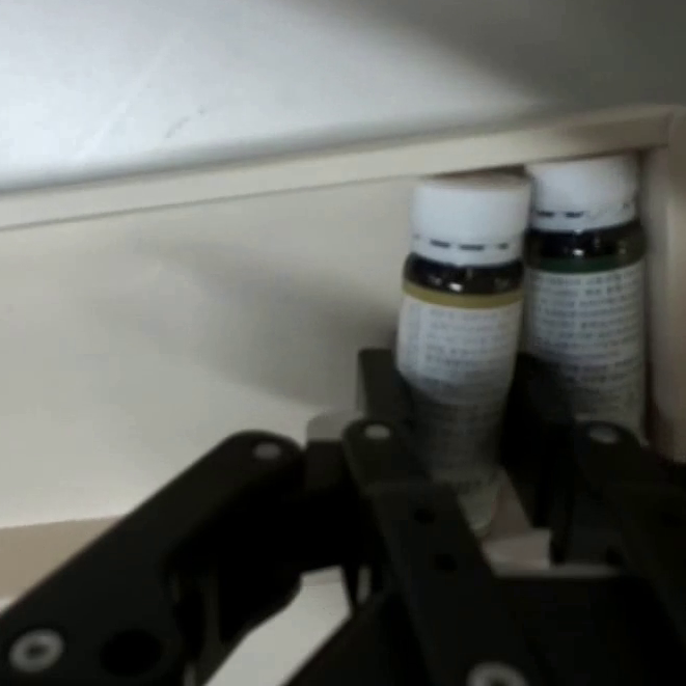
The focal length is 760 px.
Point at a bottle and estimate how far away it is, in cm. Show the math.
Location: (458, 339)
Endpoints: (398, 343), (516, 354)
Span in pixels = sqrt((516 - 398)^2 + (354 - 343)^2) = 119 px
True span ≈ 2.5 cm
Depth = focal length * true span / span in pixels = 760 * 2.5 / 119 = 16.0 cm
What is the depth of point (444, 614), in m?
0.078
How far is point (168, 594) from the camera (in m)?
0.092
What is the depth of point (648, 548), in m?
0.092
